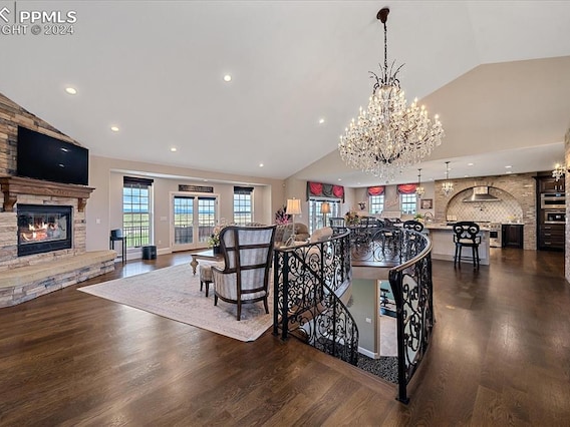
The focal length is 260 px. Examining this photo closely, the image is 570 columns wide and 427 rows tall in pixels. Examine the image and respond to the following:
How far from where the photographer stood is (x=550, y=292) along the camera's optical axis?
4.65 meters

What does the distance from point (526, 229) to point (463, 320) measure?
9051mm

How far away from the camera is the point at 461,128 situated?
6.68 metres

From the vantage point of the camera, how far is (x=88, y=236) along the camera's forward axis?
5.92 m

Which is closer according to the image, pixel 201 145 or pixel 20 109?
pixel 20 109

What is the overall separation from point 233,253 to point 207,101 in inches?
135

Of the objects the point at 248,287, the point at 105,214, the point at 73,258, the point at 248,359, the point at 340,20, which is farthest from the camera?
the point at 105,214

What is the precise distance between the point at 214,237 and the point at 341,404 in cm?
389

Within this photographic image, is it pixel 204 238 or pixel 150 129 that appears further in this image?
pixel 204 238

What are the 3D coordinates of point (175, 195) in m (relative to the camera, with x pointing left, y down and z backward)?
(3.80, -0.60, -8.88)

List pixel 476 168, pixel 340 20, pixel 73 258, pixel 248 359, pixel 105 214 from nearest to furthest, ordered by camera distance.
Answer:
pixel 248 359 < pixel 340 20 < pixel 73 258 < pixel 105 214 < pixel 476 168

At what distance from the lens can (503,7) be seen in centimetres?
371

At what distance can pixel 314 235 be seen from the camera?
564 cm

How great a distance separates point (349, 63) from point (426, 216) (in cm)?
910

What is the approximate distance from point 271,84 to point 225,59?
3.71ft

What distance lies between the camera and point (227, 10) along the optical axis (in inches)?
135

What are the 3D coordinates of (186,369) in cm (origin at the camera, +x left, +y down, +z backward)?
(87, 137, -227)

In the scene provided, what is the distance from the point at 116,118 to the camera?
5065 mm

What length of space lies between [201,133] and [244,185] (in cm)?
448

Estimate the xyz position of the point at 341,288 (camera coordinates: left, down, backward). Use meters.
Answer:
(-0.88, 1.18, -4.22)

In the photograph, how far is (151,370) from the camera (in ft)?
7.34

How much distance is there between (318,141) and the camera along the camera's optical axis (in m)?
8.08

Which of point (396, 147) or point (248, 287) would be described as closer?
point (248, 287)
